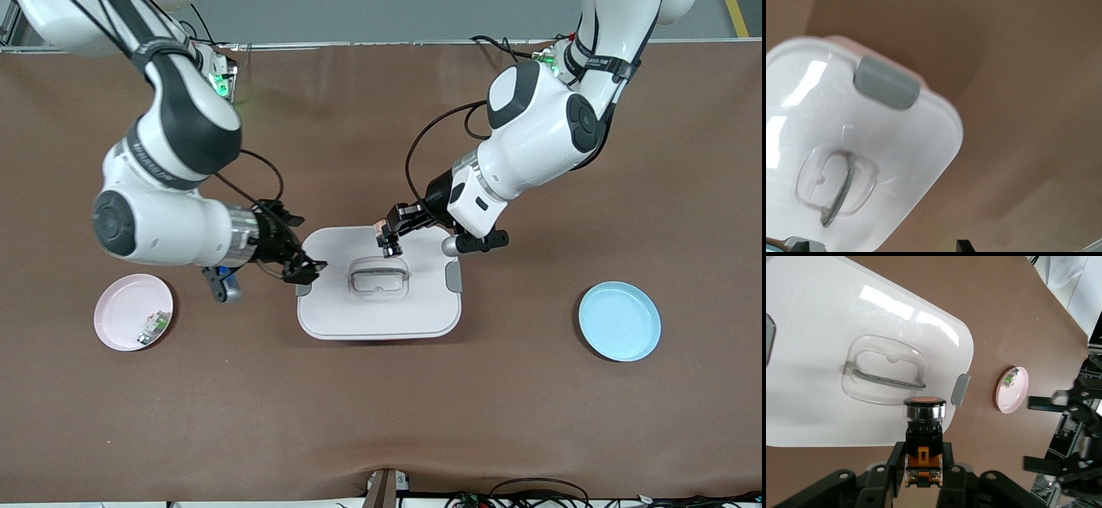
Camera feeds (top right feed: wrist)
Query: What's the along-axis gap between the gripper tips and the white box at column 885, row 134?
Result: Approx. 12.6 cm
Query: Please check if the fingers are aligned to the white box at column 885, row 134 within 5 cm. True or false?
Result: False
